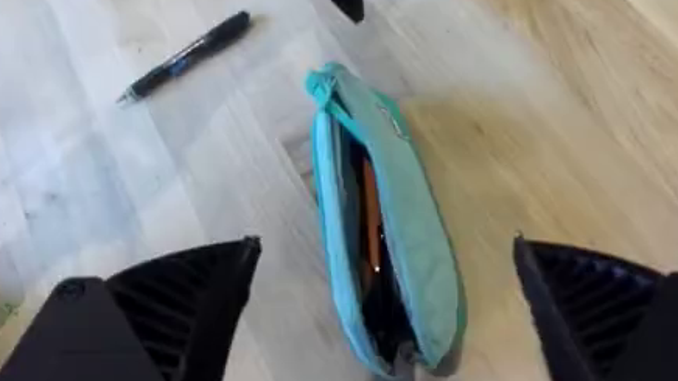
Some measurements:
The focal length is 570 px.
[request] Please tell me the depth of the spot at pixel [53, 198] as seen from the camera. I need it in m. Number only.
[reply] 0.528
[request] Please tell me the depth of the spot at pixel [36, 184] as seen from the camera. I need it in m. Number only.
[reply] 0.538
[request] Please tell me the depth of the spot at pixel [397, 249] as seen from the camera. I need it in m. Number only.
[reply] 0.336
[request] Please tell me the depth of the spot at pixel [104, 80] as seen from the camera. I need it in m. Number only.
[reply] 0.568
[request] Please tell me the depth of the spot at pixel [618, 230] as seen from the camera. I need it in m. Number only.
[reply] 0.402
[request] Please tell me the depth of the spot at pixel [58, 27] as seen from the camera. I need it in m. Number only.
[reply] 0.611
